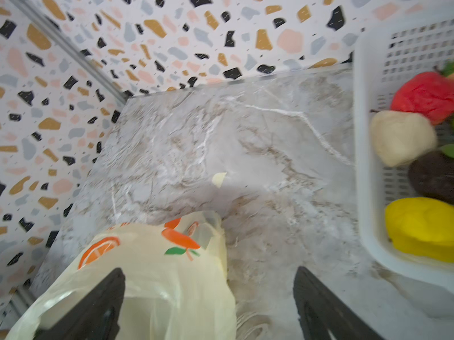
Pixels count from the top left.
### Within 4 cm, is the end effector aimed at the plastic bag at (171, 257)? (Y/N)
N

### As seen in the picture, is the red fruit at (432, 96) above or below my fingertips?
above

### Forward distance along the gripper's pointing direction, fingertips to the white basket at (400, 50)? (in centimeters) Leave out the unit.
29.4

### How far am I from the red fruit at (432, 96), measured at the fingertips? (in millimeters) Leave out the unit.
377

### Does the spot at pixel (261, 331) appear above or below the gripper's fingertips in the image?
below

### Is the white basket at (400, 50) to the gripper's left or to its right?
right

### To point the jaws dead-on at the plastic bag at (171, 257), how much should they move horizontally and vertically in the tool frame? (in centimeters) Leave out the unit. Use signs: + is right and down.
-4.2, 9.4

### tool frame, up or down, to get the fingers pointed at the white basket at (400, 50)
up

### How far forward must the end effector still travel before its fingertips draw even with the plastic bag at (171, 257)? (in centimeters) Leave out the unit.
8.8

